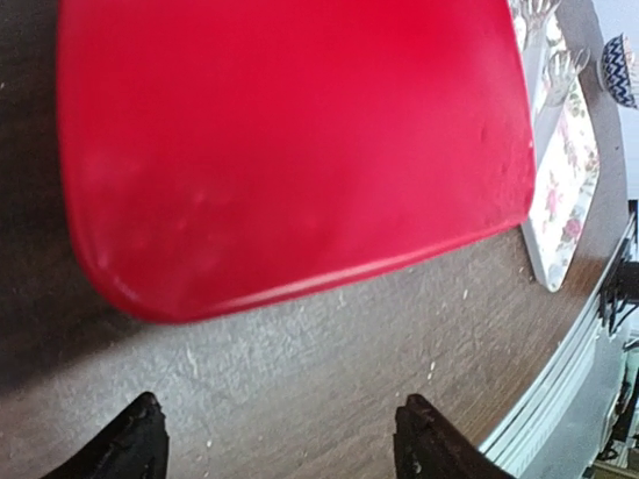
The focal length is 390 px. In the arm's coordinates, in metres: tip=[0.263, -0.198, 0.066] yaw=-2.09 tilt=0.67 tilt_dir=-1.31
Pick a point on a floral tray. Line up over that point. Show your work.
Floral tray: at (567, 173)
Where the gripper would land: (205, 352)
Gap right in the image ~ 0.361 m
Gap up in the image ~ 0.102 m
Image right, in the arm's axes = (cos(yaw), sin(yaw)) = (cos(-2.09), sin(-2.09)) = (-0.496, -0.868)
Image up, in the arm's axes = (-sin(yaw), cos(yaw)) = (0.868, -0.496)
Move = gap right * image right + gap up * image up = 0.361 * (-0.496, -0.868) + 0.102 * (0.868, -0.496) = (-0.091, -0.364) m
Goal = tip + move = (0.263, -0.198) + (-0.091, -0.364) = (0.172, -0.562) m
Length of the move = sqrt((-0.091)**2 + (-0.364)**2) = 0.375 m
Lined up before moving (within 0.02 m)? 0.375 >= 0.02, so no
